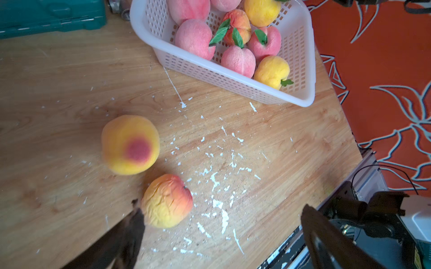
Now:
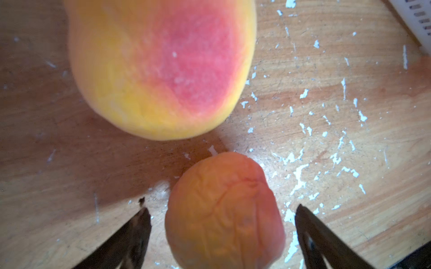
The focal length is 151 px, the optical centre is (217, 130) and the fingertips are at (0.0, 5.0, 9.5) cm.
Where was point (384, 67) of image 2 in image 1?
[243, 114]
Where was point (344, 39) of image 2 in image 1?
[215, 110]
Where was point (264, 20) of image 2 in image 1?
[173, 116]
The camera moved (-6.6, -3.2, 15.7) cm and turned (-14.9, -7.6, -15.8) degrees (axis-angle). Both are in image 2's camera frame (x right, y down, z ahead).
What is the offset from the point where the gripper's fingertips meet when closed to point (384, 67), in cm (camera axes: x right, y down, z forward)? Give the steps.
Match in image 1: (243, 114)
Lens distortion: small
Corrected for the turn = (243, 114) rotated by (14.9, 7.6, 15.8) degrees = (276, 83)
Parallax in x = 276 - 384 = -108 px
Pixels from centre = 276 - 217 = 59 px
Depth = (focal length · move right - pixels from centre · move ahead) / parallax = (151 · (-6.6) - 59 · 15.7) / (-108) = (-996.6 - 926.3) / (-108) = -1922.9 / (-108) = 17.8 cm
Right of the camera ≈ 19.7 cm
Down from the camera ≈ -7.0 cm
Offset = (right, down, depth) - fingertips = (19.7, -7.0, 17.8) - (0.0, 5.0, 9.5) = (19.7, -12.0, 8.3) cm
Between the fingers? no
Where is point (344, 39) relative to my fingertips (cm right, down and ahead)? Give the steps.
Match in image 1: (215, 110)
Lens distortion: small
Corrected for the turn = (215, 110) rotated by (14.9, 7.6, 15.8) degrees = (247, 71)
Parallax in x = 247 - 344 = -97 px
Pixels from centre = 247 - 217 = 30 px
Depth = (focal length · move right - pixels from centre · move ahead) / parallax = (151 · (-6.6) - 30 · 15.7) / (-97) = (-996.6 - 471) / (-97) = -1467.6 / (-97) = 15.1 cm
Right of the camera ≈ 12.6 cm
Down from the camera ≈ -8.5 cm
Offset = (right, down, depth) - fingertips = (12.6, -8.5, 15.1) - (0.0, 5.0, 9.5) = (12.6, -13.5, 5.6) cm
Between the fingers? no
